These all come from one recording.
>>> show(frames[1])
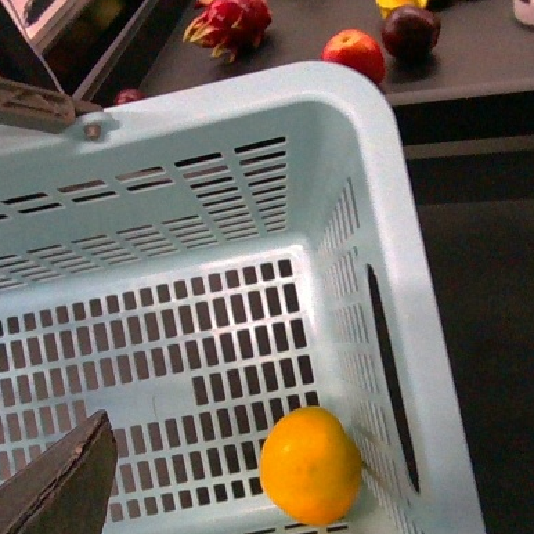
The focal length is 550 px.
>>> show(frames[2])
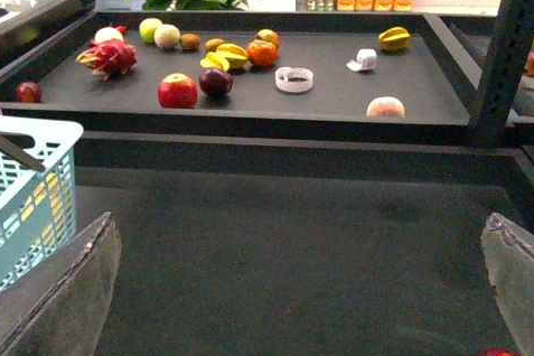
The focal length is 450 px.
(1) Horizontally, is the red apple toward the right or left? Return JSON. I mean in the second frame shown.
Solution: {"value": "left"}
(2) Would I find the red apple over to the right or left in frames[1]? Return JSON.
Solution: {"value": "right"}
